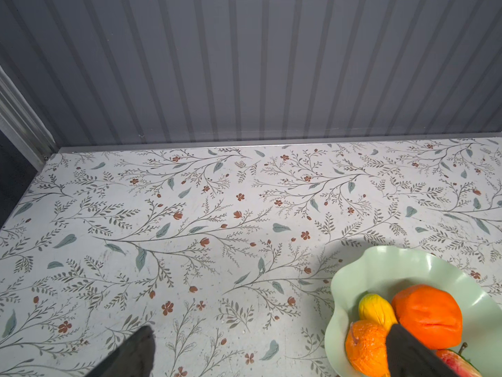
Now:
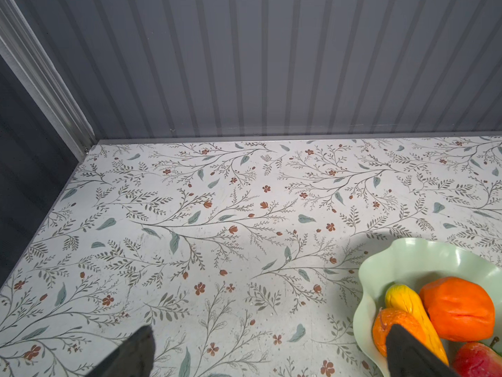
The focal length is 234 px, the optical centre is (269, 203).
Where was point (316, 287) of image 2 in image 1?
[290, 299]
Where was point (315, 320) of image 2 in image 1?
[289, 334]
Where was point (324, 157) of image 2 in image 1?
[299, 162]
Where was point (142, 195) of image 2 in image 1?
[107, 208]
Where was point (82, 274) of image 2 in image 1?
[35, 299]
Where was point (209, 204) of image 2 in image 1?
[179, 215]
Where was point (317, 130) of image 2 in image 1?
[293, 135]
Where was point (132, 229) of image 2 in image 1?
[94, 245]
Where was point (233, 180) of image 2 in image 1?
[205, 189]
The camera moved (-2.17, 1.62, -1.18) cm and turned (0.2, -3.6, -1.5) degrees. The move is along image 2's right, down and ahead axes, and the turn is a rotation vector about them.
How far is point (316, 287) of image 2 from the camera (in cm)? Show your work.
Same point in image 1: (290, 299)
Lens distortion: small, but non-square pixels can throw off triangulation
Depth ≈ 35.0 cm
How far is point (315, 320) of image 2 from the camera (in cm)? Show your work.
Same point in image 1: (289, 334)
Lens distortion: small, but non-square pixels can throw off triangulation
Depth ≈ 32.2 cm
